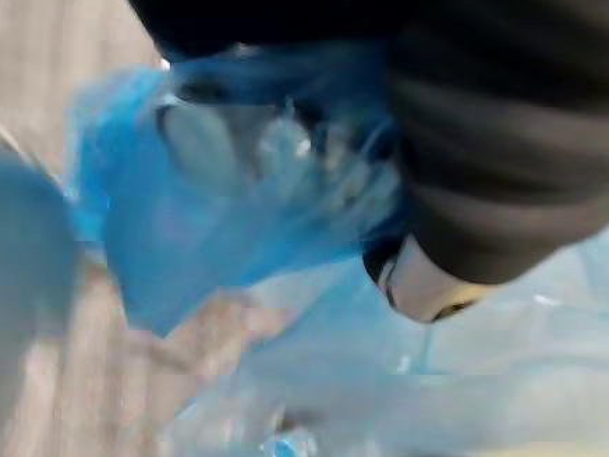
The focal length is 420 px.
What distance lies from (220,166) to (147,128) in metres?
0.022

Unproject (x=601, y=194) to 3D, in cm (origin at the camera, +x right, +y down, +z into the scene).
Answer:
(4.3, -0.5, 5.9)

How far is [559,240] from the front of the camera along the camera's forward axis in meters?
0.067

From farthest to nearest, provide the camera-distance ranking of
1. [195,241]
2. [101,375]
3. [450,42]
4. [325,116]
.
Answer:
[101,375], [195,241], [325,116], [450,42]

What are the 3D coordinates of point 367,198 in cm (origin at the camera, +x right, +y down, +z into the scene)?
(1.5, -0.7, 9.8)

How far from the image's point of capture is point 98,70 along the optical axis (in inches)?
20.74

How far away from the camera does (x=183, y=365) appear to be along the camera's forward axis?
20.50 inches

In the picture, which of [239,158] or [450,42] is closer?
[450,42]

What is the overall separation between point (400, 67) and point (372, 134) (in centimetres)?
2.6

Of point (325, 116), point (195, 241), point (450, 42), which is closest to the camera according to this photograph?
point (450, 42)

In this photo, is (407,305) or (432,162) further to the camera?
(407,305)

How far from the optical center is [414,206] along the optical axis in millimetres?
77

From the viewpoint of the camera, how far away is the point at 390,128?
8.7cm

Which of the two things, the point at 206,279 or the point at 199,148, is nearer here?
the point at 199,148

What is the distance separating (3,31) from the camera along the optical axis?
50.1 cm

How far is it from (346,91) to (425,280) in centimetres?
4.2

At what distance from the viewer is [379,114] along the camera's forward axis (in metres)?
0.087

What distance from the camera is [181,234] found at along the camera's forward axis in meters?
0.131

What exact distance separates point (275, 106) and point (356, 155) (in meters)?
0.019

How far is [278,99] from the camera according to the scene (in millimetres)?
91

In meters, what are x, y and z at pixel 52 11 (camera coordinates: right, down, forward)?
(-0.274, -0.234, 0.519)

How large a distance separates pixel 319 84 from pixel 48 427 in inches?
21.13
